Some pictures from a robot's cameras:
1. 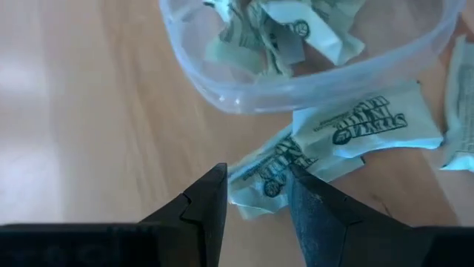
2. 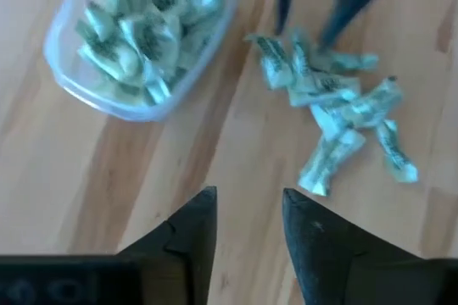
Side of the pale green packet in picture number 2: right.
